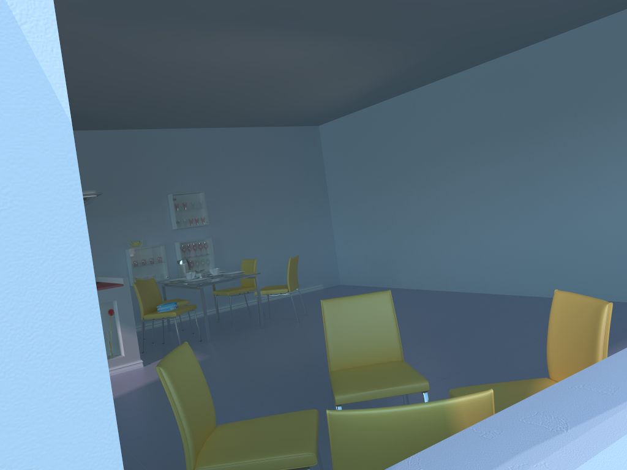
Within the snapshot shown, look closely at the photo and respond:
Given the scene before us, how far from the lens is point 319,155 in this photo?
331 inches

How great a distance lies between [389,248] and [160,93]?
142 inches

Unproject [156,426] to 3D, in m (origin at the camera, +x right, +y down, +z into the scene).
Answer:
(-0.93, 1.13, 3.21)

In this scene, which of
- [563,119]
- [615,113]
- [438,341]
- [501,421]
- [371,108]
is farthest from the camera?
[371,108]

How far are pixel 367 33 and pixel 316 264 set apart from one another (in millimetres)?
4444

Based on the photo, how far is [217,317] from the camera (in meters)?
6.56

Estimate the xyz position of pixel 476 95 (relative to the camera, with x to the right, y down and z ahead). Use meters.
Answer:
(1.78, -1.53, 5.95)

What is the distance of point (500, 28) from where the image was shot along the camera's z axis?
4.70m

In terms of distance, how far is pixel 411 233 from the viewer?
6.96 metres

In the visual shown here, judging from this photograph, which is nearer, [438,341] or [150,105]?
[438,341]

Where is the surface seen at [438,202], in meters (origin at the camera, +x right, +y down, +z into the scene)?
(1.49, -0.39, 6.47)

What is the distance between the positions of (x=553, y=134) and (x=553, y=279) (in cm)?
140

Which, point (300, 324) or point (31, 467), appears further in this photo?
point (300, 324)

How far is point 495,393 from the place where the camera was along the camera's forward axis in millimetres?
1962

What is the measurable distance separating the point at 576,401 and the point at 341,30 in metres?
3.76

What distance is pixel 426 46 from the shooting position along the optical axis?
493 centimetres

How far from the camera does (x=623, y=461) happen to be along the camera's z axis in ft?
2.62

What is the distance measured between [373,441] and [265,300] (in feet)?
21.9

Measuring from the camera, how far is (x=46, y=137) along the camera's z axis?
385 mm

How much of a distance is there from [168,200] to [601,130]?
4.97 metres

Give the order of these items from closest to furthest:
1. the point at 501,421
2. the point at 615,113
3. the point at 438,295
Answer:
the point at 501,421 < the point at 615,113 < the point at 438,295

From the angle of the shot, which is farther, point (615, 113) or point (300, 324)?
point (300, 324)

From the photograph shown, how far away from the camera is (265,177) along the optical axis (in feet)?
25.7
